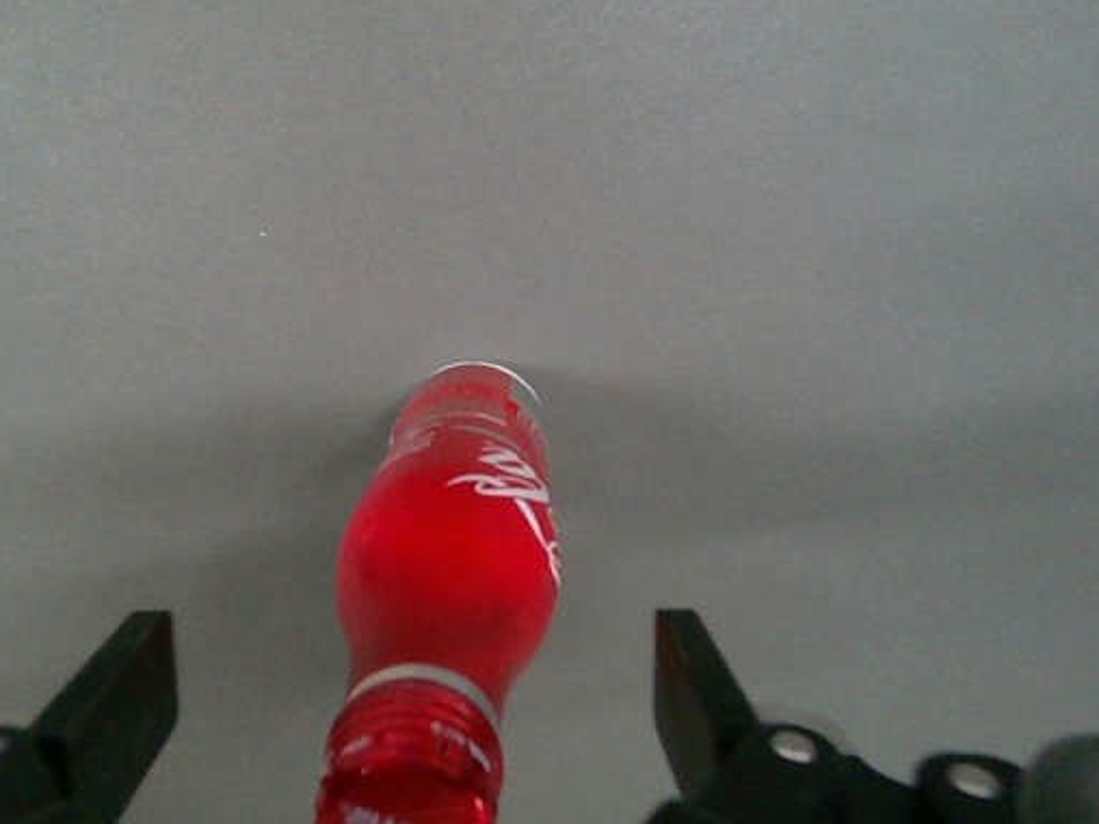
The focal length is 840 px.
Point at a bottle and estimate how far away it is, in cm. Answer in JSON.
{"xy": [451, 546], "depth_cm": 16.3}
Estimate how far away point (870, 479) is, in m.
0.293
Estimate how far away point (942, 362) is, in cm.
28.4
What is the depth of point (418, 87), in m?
0.271
